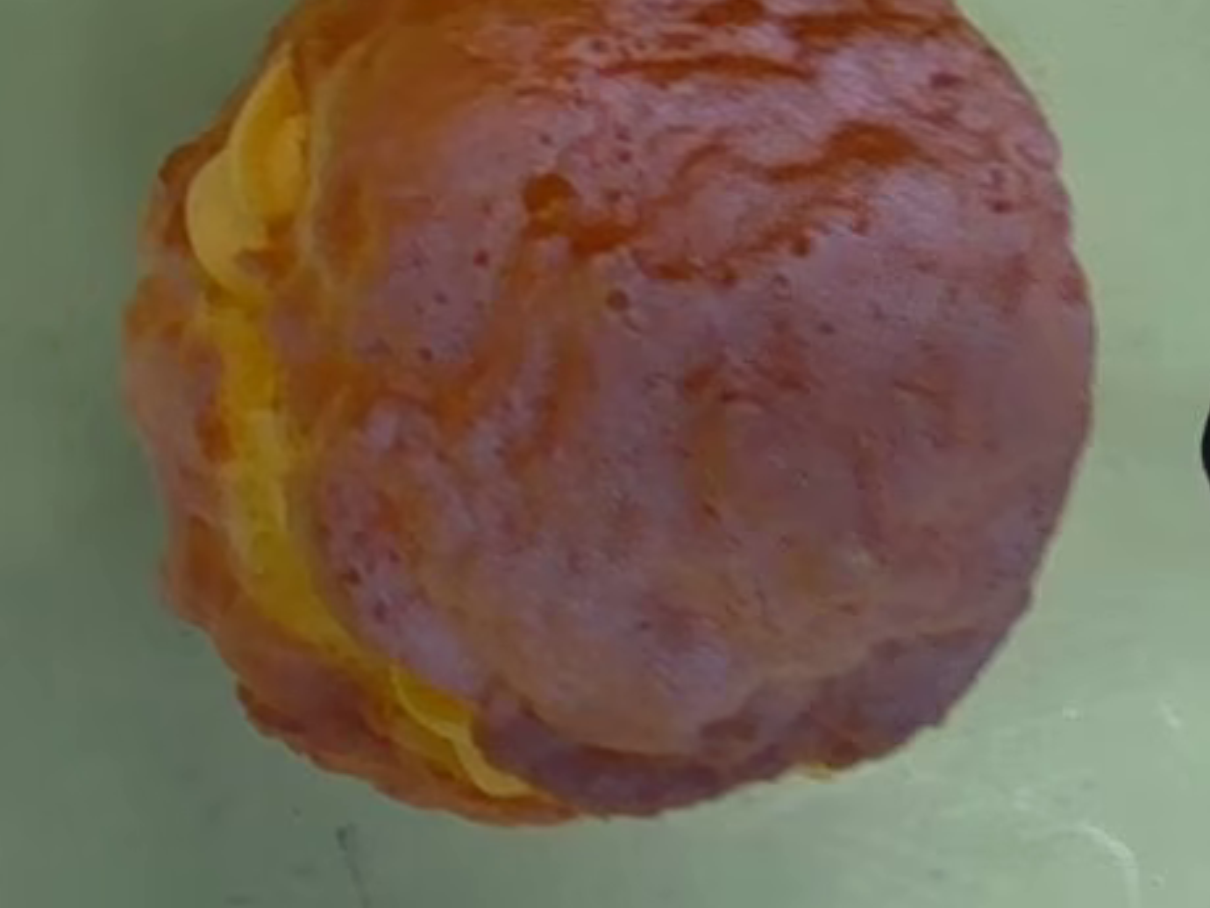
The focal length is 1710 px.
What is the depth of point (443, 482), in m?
0.11
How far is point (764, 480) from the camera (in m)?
0.11
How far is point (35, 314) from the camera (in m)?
0.16
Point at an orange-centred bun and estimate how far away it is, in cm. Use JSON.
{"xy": [606, 332], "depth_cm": 10.4}
